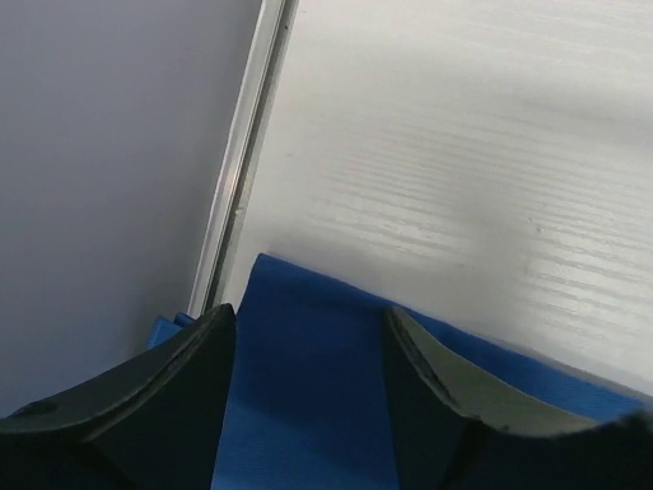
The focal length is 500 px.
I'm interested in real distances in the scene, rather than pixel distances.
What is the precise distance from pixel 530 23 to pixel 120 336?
166 mm

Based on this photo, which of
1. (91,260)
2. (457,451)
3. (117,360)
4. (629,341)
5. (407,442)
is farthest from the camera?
(117,360)

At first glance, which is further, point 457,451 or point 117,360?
point 117,360

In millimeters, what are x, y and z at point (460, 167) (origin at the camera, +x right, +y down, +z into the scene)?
(39, -22, 146)

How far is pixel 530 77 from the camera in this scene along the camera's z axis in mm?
139

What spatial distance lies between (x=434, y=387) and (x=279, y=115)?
106 millimetres

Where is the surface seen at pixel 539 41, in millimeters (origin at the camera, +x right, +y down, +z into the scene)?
(58, -56, 138)

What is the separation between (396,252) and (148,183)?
8.6 cm

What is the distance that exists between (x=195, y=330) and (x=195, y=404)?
19 mm

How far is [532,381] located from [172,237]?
126mm

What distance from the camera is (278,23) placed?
0.526ft

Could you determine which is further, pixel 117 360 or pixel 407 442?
pixel 117 360

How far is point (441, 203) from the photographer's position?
5.81 inches

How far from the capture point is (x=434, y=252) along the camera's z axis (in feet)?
0.49

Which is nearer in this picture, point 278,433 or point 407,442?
point 407,442

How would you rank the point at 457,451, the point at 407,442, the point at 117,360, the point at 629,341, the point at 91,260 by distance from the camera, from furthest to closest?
the point at 117,360
the point at 91,260
the point at 629,341
the point at 407,442
the point at 457,451

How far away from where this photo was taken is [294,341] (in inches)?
6.30

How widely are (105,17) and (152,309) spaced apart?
0.321 feet

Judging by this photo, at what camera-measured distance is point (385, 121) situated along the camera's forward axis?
5.95 inches

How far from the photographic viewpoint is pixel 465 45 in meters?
0.14

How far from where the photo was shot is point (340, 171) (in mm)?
156

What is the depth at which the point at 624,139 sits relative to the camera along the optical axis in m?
0.13

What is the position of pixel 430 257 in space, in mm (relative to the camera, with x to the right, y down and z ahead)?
(31, 4, 149)
